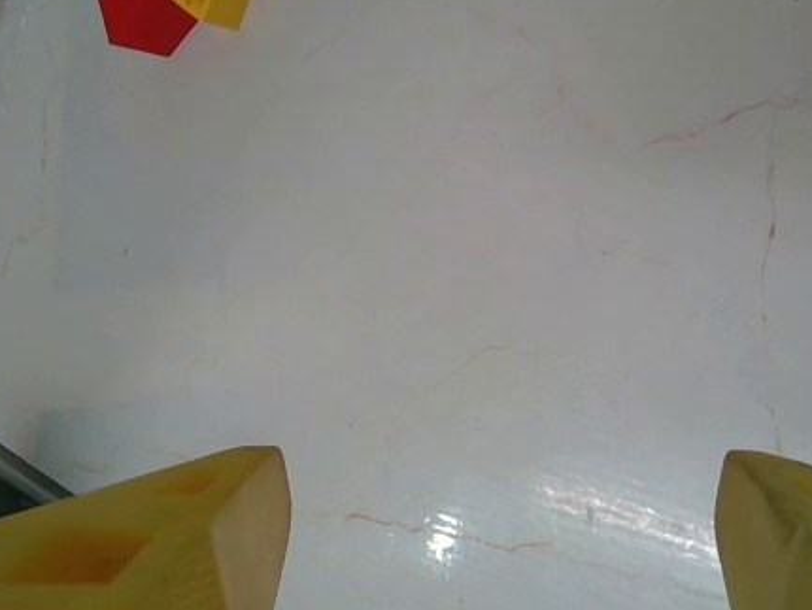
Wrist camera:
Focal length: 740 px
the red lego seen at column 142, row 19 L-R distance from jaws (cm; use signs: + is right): -17.5
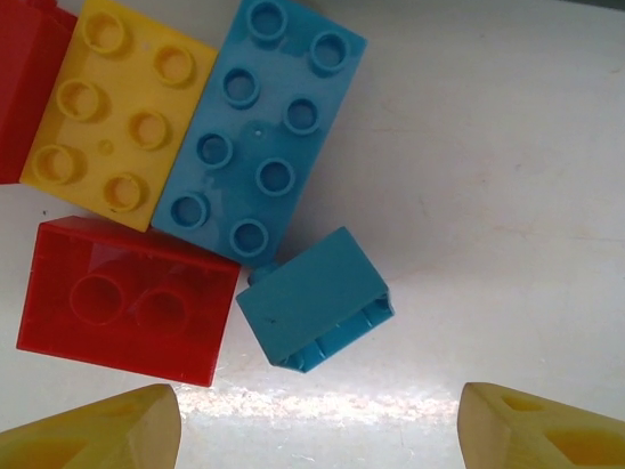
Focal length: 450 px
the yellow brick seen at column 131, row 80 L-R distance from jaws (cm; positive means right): -4.4
